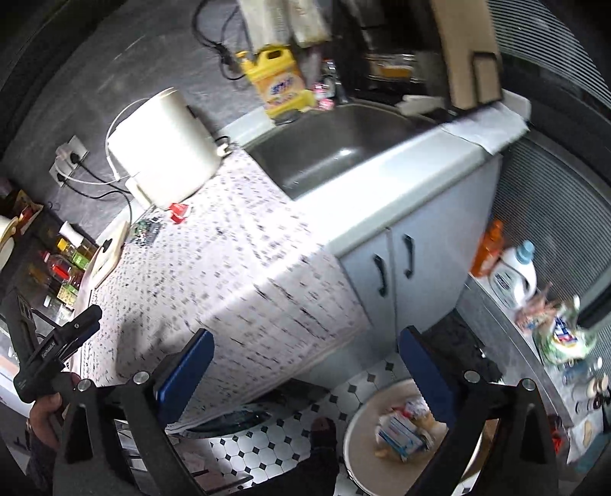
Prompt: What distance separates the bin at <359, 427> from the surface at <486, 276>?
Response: Measured point to point, the bin at <359, 427> and the surface at <486, 276> are 26.1 in apart.

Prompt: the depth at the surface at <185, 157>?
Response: The camera depth at the surface at <185, 157> is 16.8 in.

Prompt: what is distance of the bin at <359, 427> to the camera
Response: The bin at <359, 427> appears at a camera distance of 13.5 in.

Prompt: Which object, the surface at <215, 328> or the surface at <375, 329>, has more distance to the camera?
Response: Looking at the surface at <215, 328> and the surface at <375, 329>, the one further back is the surface at <375, 329>.

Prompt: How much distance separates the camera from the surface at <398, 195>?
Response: From the viewpoint of this photo, the surface at <398, 195> is 10.6 in away.

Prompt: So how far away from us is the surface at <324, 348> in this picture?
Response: The range from the camera to the surface at <324, 348> is 17.7 in.

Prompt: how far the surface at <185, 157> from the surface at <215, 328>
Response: The vector from the surface at <185, 157> to the surface at <215, 328> has a length of 14.8 in.

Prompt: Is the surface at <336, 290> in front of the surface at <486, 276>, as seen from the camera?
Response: yes

